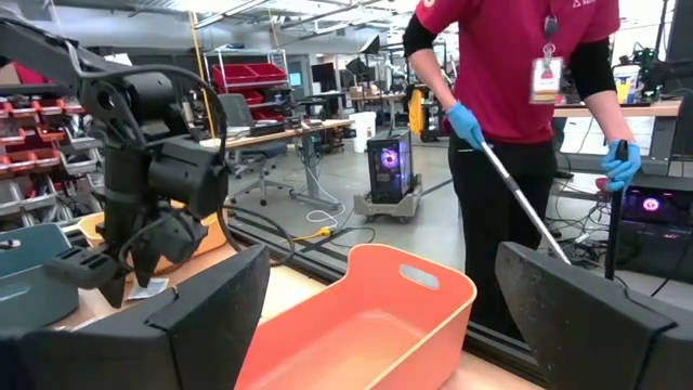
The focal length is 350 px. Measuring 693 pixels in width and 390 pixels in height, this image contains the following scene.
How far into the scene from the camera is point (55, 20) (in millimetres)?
3485

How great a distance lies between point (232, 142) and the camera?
2373 millimetres

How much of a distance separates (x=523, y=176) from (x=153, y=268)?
87.7cm

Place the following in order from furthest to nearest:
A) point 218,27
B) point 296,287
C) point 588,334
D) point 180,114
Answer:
point 218,27 > point 296,287 > point 180,114 > point 588,334

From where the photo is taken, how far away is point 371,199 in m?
2.647

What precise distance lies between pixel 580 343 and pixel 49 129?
227.2 cm

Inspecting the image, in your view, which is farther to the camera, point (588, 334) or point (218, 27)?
point (218, 27)

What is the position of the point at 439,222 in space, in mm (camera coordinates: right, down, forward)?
(649, 183, 2506)

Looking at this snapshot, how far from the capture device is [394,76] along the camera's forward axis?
4.915m

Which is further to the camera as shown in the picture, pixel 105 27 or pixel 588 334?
pixel 105 27

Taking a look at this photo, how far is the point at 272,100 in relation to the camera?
455.7cm

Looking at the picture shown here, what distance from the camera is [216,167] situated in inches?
14.64

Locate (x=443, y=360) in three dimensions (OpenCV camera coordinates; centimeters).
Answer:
(7.3, 12.5, 26.8)

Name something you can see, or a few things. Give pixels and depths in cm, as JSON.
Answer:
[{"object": "red shirt", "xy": [520, 98], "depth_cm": 85.2}]

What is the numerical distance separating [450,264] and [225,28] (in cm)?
426.3

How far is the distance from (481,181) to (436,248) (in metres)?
1.297

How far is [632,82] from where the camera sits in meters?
1.916

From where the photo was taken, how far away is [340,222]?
8.820 feet
